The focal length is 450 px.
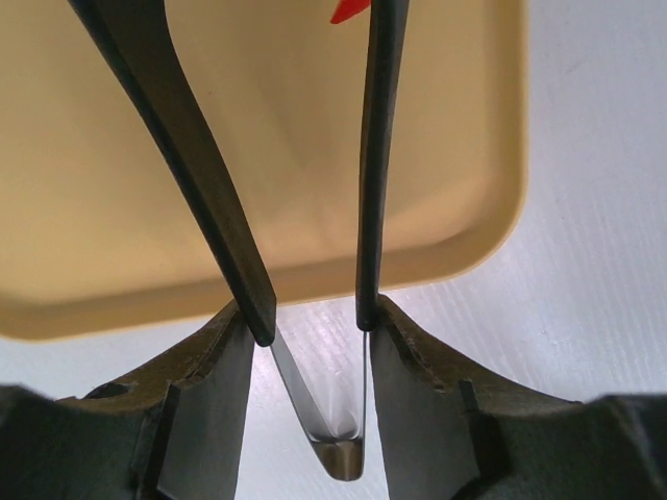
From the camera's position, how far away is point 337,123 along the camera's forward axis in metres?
0.16

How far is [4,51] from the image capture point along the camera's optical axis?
0.15m

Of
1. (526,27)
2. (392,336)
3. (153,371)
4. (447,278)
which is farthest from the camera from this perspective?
(447,278)

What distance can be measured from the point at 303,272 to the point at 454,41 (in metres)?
0.10

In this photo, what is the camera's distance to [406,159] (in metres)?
0.17

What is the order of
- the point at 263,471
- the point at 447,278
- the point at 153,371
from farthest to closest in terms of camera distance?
1. the point at 263,471
2. the point at 447,278
3. the point at 153,371

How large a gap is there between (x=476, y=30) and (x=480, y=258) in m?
0.08

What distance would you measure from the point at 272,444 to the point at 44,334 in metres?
0.11

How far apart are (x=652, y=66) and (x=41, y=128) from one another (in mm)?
218

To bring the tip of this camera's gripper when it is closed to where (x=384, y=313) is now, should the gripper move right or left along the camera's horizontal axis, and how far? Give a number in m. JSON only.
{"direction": "right", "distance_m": 0.021}

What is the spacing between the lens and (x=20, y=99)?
15.1cm

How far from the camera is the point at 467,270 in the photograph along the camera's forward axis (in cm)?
17.4

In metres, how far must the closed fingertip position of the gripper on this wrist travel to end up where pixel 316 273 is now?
0.03

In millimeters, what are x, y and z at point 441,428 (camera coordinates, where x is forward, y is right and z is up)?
(66, 16, -26)

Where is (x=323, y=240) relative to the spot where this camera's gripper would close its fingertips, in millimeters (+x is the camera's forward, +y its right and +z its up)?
(25, 3, 21)

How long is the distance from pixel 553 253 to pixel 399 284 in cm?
6.5

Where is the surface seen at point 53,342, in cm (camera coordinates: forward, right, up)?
(18.1, -11.6, -3.8)

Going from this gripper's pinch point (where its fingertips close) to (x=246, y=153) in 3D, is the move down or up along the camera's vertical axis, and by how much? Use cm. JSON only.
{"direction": "up", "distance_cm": 5.2}

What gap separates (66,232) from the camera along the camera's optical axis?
0.556 ft

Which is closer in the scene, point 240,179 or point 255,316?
point 255,316

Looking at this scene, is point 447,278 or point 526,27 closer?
point 526,27

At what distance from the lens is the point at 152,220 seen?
17.0 centimetres

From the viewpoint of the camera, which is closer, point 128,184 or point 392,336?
point 392,336

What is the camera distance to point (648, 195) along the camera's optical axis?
17.8 centimetres

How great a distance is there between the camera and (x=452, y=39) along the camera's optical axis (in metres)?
0.15

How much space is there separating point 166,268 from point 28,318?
0.06 m

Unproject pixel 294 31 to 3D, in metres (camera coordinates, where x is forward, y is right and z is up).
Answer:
(0.148, -0.013, 0.072)
